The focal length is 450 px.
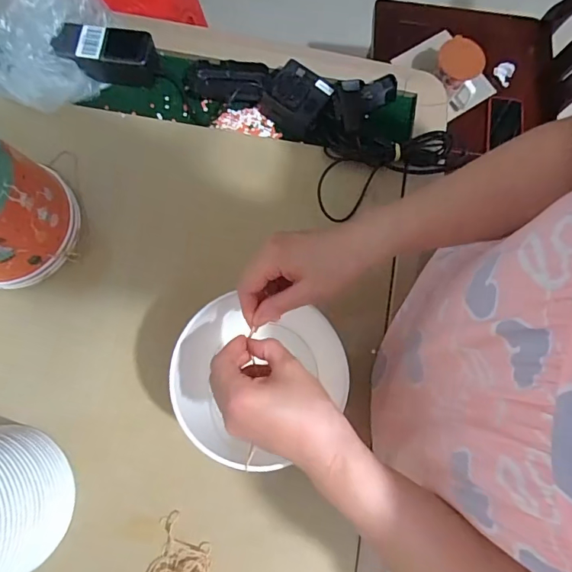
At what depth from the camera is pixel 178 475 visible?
51.4 centimetres

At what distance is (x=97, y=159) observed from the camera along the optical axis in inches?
24.35

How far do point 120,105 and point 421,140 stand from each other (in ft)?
1.40

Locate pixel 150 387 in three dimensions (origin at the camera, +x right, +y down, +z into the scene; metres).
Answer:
(-0.166, 0.124, 0.550)

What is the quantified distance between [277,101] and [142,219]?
246mm

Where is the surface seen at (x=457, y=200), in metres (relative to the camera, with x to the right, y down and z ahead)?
(0.141, -0.070, 0.367)

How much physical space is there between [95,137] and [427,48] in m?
0.80

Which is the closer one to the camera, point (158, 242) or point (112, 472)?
point (112, 472)

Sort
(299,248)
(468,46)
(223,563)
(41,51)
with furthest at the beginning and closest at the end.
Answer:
(468,46), (41,51), (223,563), (299,248)

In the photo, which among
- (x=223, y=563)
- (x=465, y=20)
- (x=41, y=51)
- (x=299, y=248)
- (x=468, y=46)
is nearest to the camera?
(x=299, y=248)

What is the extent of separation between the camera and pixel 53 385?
1.788 ft

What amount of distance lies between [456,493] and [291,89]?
502mm

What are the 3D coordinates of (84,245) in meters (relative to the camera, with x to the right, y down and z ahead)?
(-0.275, -0.055, 0.610)

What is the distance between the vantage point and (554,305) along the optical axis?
25.2 cm

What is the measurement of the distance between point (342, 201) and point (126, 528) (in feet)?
1.57

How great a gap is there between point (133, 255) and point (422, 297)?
15.40 inches

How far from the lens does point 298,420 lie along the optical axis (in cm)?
31.4

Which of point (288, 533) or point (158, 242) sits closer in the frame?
point (288, 533)

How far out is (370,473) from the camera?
0.997 ft

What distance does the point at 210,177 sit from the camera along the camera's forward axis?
0.63 metres

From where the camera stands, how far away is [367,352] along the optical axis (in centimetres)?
55.7

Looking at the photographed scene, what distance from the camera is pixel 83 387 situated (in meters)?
0.55

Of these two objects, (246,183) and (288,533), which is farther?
(246,183)
